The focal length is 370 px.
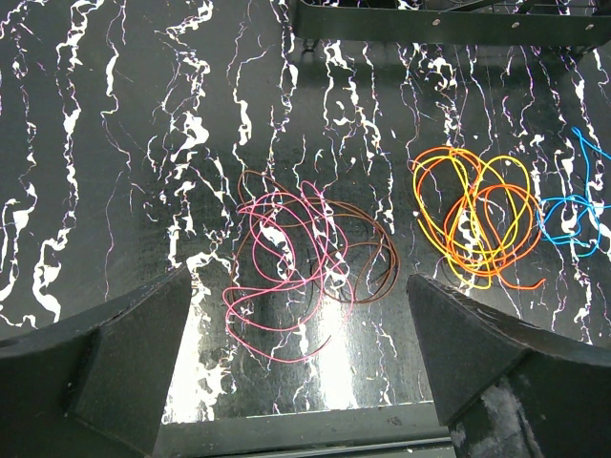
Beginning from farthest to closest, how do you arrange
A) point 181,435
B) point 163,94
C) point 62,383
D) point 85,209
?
point 163,94
point 85,209
point 181,435
point 62,383

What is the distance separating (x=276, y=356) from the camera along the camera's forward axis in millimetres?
363

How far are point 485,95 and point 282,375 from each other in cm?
40.1

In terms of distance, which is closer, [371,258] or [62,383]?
[62,383]

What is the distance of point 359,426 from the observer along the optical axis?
36.3 centimetres

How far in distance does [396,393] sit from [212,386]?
181 millimetres

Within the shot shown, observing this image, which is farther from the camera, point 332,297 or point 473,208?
point 473,208

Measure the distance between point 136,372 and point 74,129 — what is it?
1.217 ft

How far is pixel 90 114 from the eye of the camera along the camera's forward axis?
384 millimetres

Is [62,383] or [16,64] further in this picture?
[16,64]

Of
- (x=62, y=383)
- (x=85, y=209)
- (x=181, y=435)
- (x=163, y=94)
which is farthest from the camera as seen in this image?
(x=163, y=94)

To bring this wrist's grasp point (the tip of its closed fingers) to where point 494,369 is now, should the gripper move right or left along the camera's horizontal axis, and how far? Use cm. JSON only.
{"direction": "right", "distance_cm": 4.6}

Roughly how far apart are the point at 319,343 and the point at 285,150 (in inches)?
8.09

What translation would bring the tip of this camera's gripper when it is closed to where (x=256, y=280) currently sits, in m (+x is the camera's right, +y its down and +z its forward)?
(-0.049, 0.028, 0.225)

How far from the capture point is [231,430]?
1.140 feet

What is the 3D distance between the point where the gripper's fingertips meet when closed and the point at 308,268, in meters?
0.23

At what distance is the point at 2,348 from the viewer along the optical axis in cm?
6.6

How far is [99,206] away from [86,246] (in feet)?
0.14

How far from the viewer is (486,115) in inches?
17.59

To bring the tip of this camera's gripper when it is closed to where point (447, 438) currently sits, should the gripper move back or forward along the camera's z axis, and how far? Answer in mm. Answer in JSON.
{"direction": "back", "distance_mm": 38}

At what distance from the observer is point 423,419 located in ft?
1.22

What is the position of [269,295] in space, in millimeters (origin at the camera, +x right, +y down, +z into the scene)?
(-37, 63, 374)

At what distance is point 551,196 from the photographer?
0.44m

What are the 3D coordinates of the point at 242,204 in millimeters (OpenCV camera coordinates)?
(-67, -29, 387)

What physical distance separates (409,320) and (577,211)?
0.25 meters

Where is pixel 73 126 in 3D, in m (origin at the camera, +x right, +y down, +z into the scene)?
(-0.241, -0.109, 0.379)

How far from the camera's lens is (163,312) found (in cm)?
11.7
